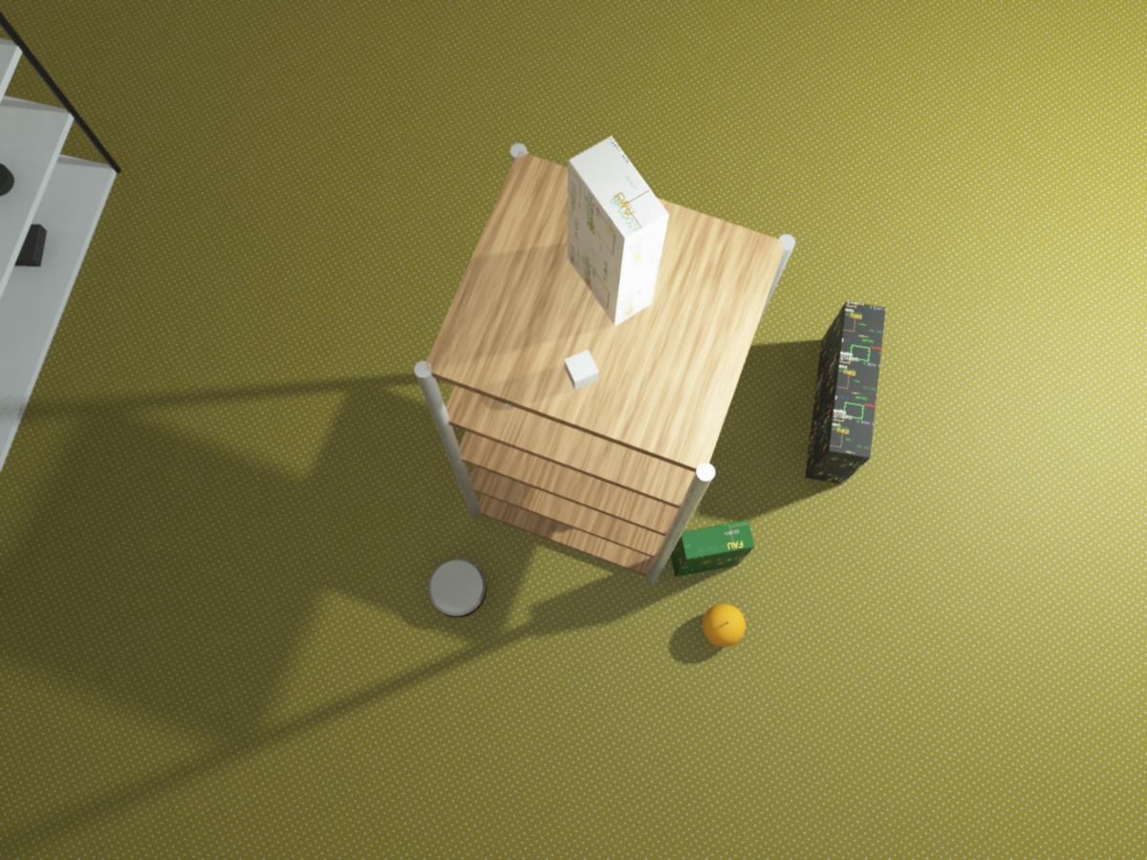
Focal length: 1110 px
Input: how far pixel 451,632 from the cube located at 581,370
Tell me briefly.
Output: Straight-line distance, pixel 451,632 to the cube located at 581,370: 74 cm.
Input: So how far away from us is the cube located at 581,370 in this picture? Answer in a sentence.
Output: The cube located at 581,370 appears at a camera distance of 103 cm.
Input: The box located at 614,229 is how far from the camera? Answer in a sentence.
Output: The photo places the box located at 614,229 at a depth of 90 cm.
